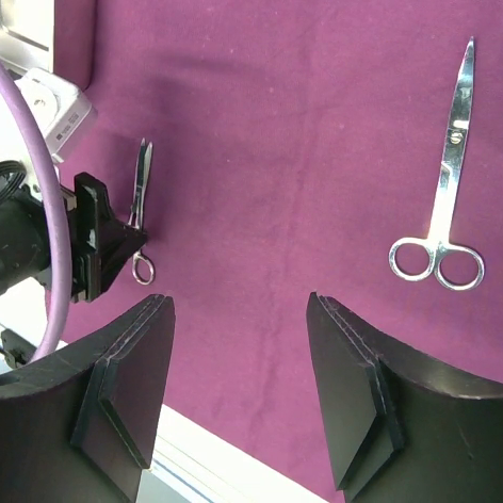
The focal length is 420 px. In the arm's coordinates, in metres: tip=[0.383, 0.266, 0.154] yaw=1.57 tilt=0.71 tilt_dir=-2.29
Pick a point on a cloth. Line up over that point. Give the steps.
Cloth: at (291, 109)
Spot straight below the gripper: (359, 197)
Gap right in the picture ≈ -0.049 m
Gap up in the picture ≈ 0.049 m
Picture right, in the arm's axes = (cos(yaw), sin(yaw)) = (cos(1.57), sin(1.57)) = (0.001, 1.000)
Picture up, in the arm's axes = (-sin(yaw), cos(yaw)) = (-1.000, 0.001)
Move = gap right × picture right + gap up × picture up = -0.049 × (0.001, 1.000) + 0.049 × (-1.000, 0.001) = (-0.049, -0.049) m
New position = tip + move = (0.383, 0.266) + (-0.049, -0.049) = (0.334, 0.217) m
Distance to move = √((-0.049)² + (-0.049)²) = 0.069 m
Lined up before moving (within 0.02 m)? 0.069 ≥ 0.02, so no
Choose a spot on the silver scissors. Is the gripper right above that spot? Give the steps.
Silver scissors: at (438, 246)
Spot straight below the gripper: (359, 197)
Gap right in the picture ≈ 0.050 m
Gap up in the picture ≈ -0.021 m
Picture right, in the arm's axes = (cos(yaw), sin(yaw)) = (cos(1.57), sin(1.57)) = (0.001, 1.000)
Picture up, in the arm's axes = (-sin(yaw), cos(yaw)) = (-1.000, 0.001)
Move = gap right × picture right + gap up × picture up = 0.050 × (0.001, 1.000) + (-0.021) × (-1.000, 0.001) = (0.021, 0.050) m
New position = tip + move = (0.383, 0.266) + (0.021, 0.050) = (0.404, 0.316) m
Distance to move = √(0.021² + 0.050²) = 0.054 m
Lined up (within 0.02 m)? 0.054 ≥ 0.02, so no
